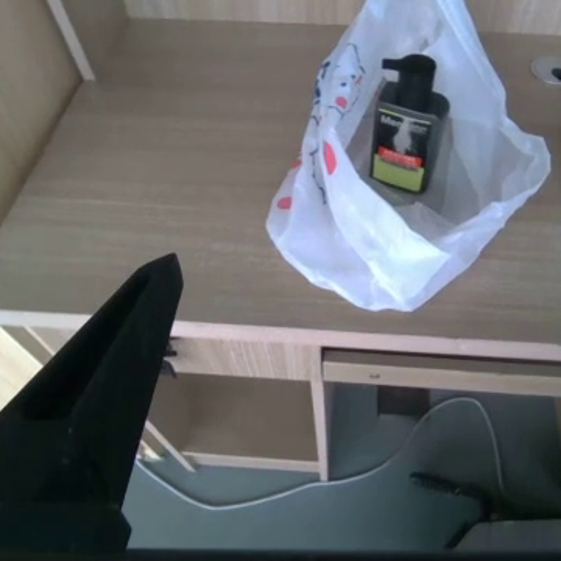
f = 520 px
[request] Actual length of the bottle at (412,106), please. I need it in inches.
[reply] 5.1 in
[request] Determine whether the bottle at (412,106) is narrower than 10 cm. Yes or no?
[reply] yes
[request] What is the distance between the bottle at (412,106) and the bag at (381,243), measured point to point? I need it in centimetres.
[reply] 13.7 cm
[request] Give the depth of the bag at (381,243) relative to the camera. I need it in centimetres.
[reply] 39.3 cm
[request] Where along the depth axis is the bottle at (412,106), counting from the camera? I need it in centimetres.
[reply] 44.3 cm
